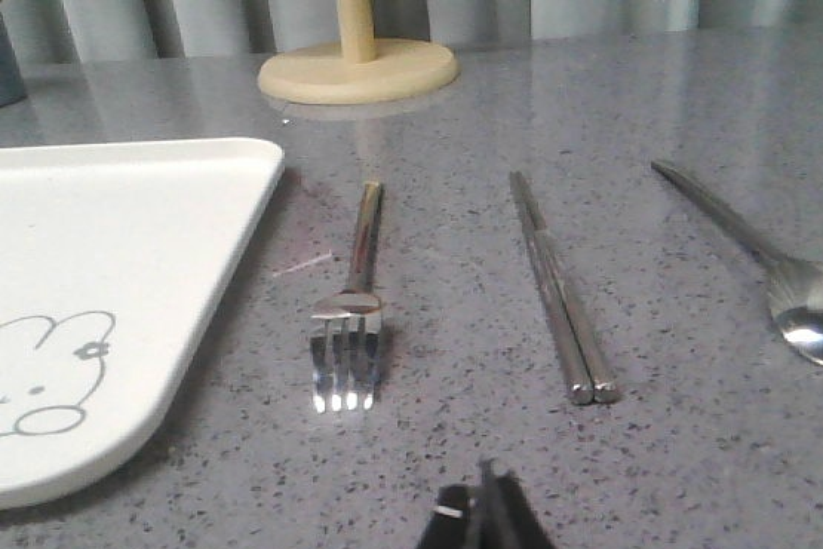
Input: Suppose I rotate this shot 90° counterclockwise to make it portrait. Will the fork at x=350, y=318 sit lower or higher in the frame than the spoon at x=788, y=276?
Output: Lower.
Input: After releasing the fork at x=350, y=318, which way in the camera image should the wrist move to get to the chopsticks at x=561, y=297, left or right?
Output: Right.
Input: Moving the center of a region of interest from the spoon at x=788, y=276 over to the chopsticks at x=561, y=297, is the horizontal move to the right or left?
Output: Left.
